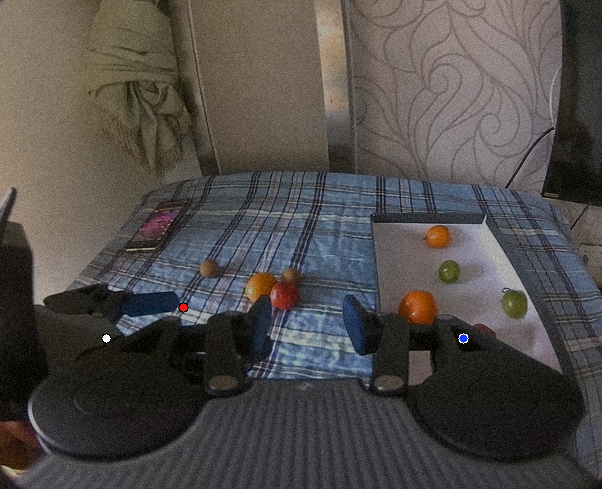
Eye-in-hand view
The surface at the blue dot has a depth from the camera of 7.3 cm.
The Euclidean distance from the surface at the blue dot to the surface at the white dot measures 16.9 cm.
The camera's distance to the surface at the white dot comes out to 12.6 cm.
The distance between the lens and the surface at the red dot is 31.8 cm.
